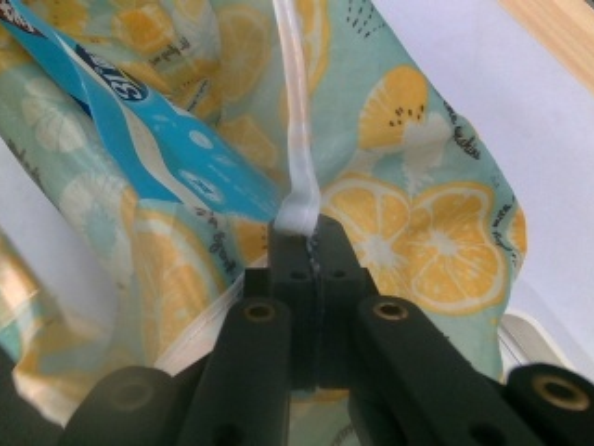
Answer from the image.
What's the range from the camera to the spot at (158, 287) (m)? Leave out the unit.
0.107
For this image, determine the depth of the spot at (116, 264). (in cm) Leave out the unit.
11.8
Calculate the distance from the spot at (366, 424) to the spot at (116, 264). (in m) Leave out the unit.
0.085
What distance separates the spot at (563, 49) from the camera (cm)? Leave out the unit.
35.7
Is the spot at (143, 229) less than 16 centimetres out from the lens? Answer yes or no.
Yes.
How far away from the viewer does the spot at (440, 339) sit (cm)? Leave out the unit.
6.5
